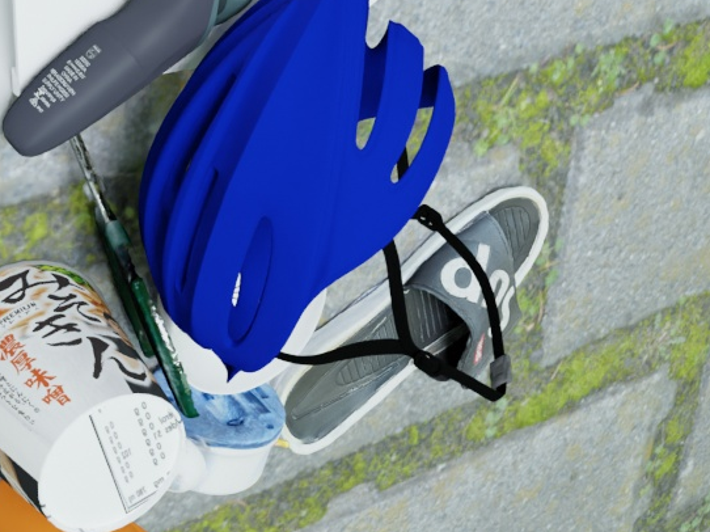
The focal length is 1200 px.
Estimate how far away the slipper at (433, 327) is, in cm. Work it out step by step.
Edge pixels: (281, 442), (548, 215)
Physical size parallel to the image plane ≈ 25.1 cm
Size in pixels = √((548 - 281)² + (442 - 215)²) = 350 px
Distance = focal length × physical size / size in pixels = 1200 × 25.1 / 350 = 86.1 cm
